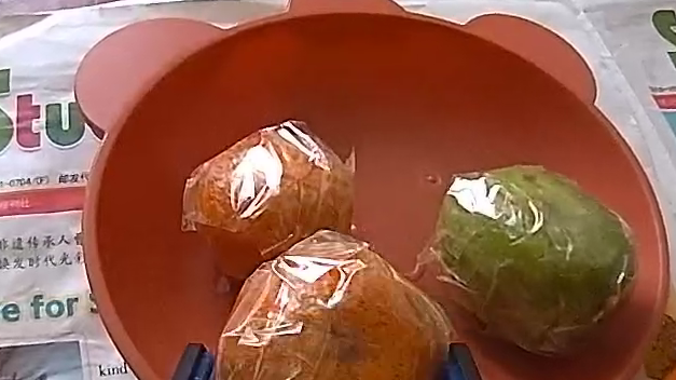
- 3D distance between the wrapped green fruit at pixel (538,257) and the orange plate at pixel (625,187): 0.06 m
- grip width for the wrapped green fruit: 0.05 m
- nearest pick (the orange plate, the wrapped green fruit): The wrapped green fruit
